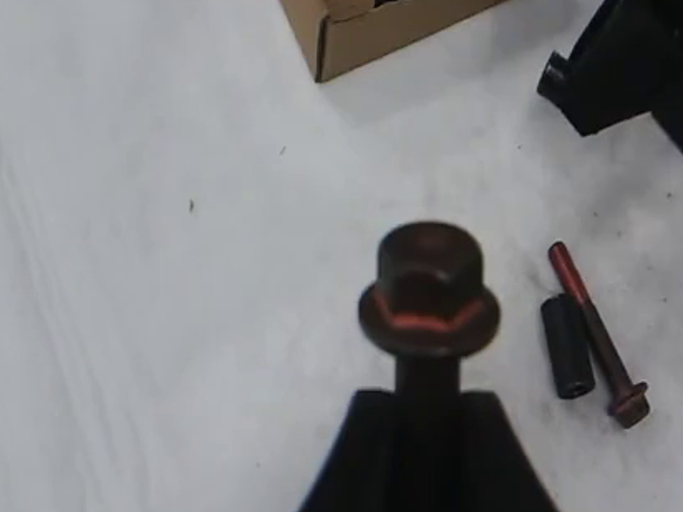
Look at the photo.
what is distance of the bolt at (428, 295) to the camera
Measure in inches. 3.9in
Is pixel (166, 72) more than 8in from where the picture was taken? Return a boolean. true
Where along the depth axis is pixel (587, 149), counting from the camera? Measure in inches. 15.8in
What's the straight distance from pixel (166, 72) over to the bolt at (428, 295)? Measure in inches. 12.8in
